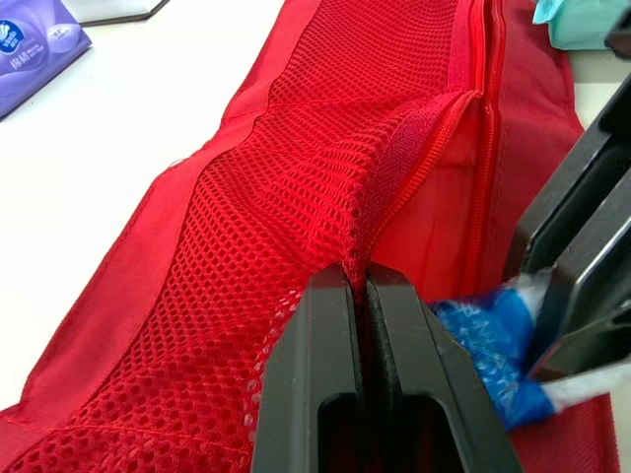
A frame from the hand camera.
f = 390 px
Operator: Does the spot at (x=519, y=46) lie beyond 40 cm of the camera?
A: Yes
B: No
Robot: B
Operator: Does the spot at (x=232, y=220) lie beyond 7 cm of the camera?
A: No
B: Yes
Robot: B
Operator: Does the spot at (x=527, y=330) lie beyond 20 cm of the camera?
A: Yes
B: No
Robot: B
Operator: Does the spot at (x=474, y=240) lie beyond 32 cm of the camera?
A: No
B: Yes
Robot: A
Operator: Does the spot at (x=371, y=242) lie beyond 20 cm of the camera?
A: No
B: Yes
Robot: A
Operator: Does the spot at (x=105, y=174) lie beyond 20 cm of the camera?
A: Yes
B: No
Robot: A
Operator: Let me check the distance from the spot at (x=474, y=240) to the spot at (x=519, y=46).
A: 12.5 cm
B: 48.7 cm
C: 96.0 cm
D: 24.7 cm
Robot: A
